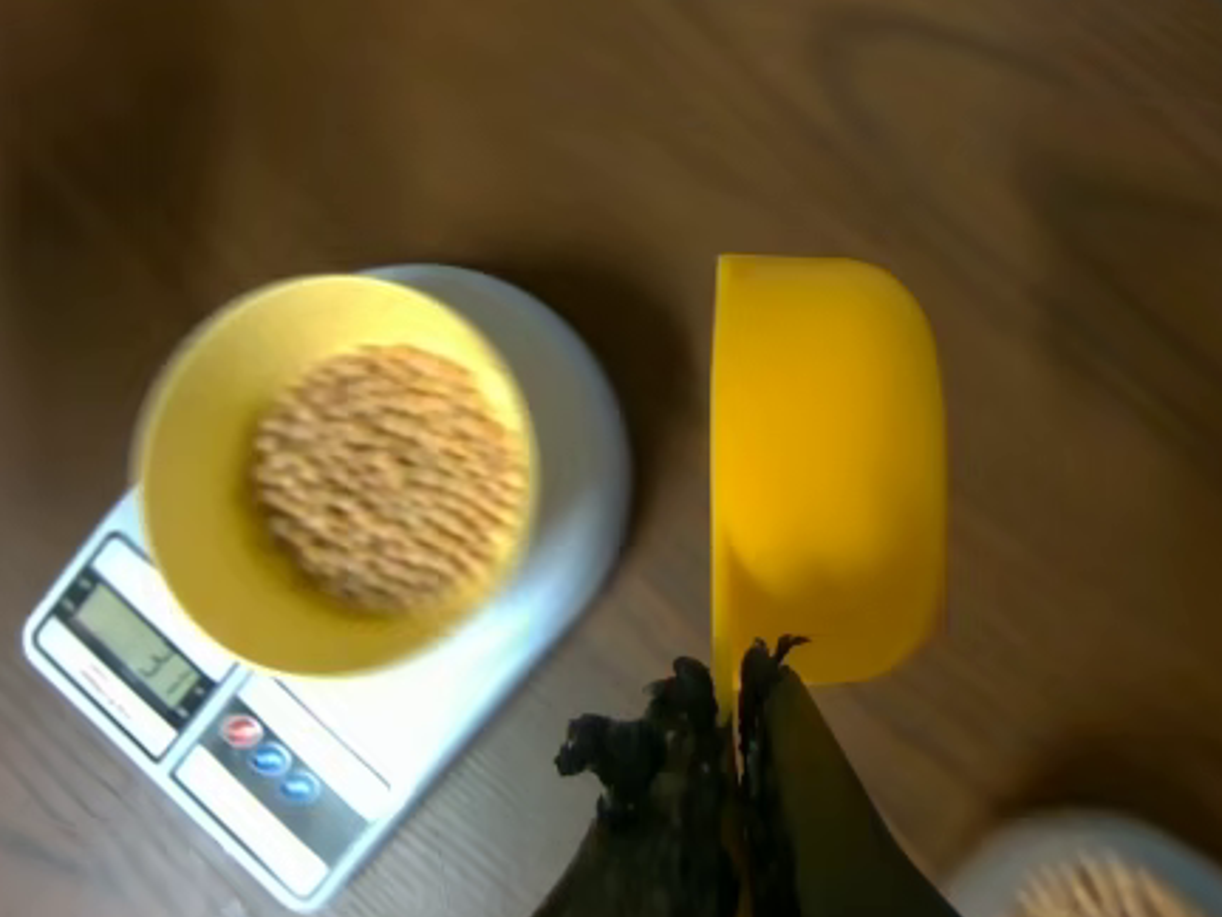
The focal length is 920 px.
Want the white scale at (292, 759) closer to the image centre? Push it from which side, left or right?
left

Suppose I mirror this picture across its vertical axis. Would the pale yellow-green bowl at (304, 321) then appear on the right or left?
right

